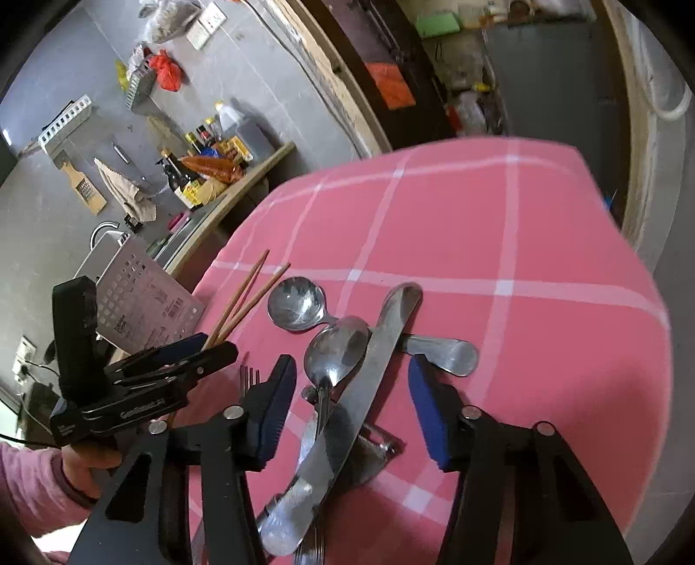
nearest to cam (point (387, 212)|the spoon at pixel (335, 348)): the spoon at pixel (335, 348)
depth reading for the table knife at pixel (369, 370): 12 centimeters
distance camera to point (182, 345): 22 centimeters
